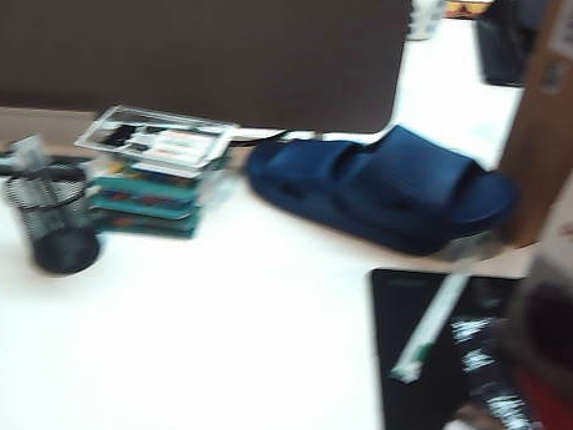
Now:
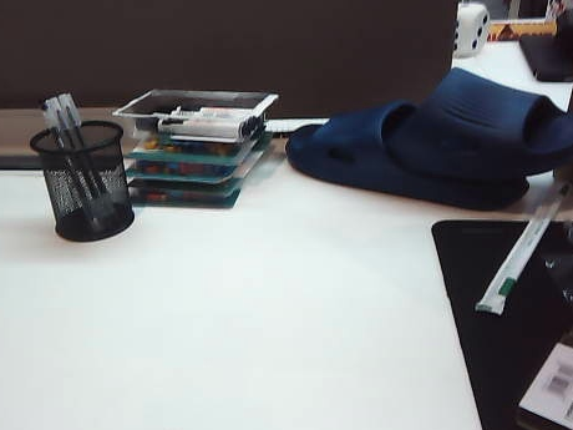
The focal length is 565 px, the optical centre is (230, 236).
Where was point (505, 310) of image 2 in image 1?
[416, 375]
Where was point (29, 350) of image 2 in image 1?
[19, 406]
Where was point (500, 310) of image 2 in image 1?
[409, 378]
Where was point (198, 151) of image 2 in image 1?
[160, 181]
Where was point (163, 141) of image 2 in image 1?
[126, 168]
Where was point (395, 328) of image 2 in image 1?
[328, 389]
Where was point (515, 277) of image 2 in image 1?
[427, 341]
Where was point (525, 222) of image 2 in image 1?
[445, 274]
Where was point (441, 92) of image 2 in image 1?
[384, 153]
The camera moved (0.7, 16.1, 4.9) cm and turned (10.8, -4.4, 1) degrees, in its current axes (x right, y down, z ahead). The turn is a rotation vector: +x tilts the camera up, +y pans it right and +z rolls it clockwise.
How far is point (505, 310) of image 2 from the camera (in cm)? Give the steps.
In image 1: (416, 375)
Lens distortion: small
Without the rotation = (416, 375) rotated by (-10.8, 4.4, -1) degrees = (484, 497)
Parallax in y = 497 − 310 = 187 px
Pixels from centre = 497 − 236 = 261 px
Depth = (focal length × move down − pixels from centre × move ahead) / parallax = (565 × 16.1 − 261 × 4.9) / 187 = (9096.5 − 1278.9) / 187 = 7817.6 / 187 = 41.8 cm
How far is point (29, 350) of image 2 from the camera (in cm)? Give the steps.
In image 1: (19, 406)
Lens distortion: small
Without the rotation = (19, 406) rotated by (-10.8, 4.4, -1) degrees = (57, 528)
Parallax in y = 528 − 350 = 178 px
Pixels from centre = 528 − 236 = 292 px
Depth = (focal length × move down − pixels from centre × move ahead) / parallax = (565 × 16.1 − 292 × 4.9) / 178 = (9096.5 − 1430.8) / 178 = 7665.7 / 178 = 43.1 cm
